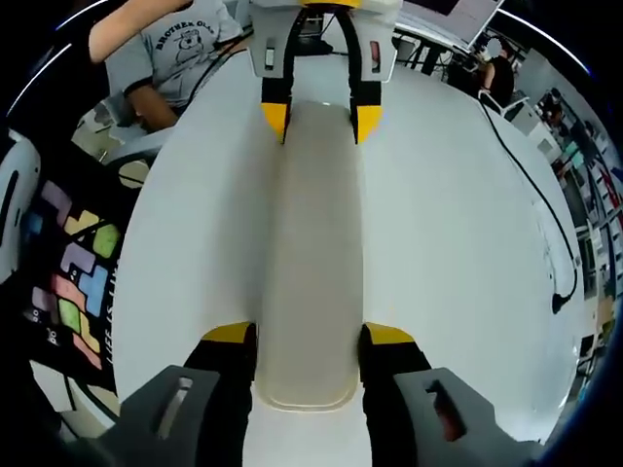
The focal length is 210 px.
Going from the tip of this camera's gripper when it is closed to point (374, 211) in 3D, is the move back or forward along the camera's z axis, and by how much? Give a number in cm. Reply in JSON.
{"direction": "forward", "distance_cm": 3.2}

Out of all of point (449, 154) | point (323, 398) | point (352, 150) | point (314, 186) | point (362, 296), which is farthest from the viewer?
point (449, 154)

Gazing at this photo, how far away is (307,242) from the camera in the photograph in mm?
107

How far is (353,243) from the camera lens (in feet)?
0.360

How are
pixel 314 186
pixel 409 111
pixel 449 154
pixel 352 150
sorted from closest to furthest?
pixel 314 186, pixel 352 150, pixel 449 154, pixel 409 111

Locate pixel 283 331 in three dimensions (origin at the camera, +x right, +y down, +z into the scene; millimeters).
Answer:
(-12, 46, 88)

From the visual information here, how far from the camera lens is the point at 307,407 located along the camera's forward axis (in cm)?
7.2

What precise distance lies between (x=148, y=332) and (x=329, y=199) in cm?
16.8

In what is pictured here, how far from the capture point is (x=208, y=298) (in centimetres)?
12.6

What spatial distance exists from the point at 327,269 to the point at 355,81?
0.137 m

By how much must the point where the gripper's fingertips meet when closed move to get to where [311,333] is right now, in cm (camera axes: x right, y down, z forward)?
(-1.0, -0.8, -3.9)

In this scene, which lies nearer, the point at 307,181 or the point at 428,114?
the point at 307,181

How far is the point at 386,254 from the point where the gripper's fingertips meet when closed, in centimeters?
6.5

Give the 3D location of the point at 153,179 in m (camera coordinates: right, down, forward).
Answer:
(-0.159, -0.055, 0.160)

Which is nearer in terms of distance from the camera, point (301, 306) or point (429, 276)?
point (301, 306)

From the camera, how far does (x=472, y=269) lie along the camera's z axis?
14.7 cm

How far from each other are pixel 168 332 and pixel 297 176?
0.145m

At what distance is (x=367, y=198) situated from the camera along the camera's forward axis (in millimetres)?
164

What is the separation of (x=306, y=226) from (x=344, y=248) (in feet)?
0.077

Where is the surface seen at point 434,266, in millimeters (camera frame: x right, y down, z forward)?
(104, 27, 146)

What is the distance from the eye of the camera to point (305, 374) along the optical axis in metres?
0.079

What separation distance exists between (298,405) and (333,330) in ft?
0.141

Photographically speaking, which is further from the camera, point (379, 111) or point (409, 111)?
point (409, 111)

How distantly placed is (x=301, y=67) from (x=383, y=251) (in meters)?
0.314

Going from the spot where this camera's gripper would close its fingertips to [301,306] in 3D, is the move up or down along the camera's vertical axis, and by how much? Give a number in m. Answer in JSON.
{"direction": "up", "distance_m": 0.020}

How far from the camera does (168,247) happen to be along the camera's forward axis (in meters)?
0.137

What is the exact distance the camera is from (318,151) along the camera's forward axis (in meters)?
0.134
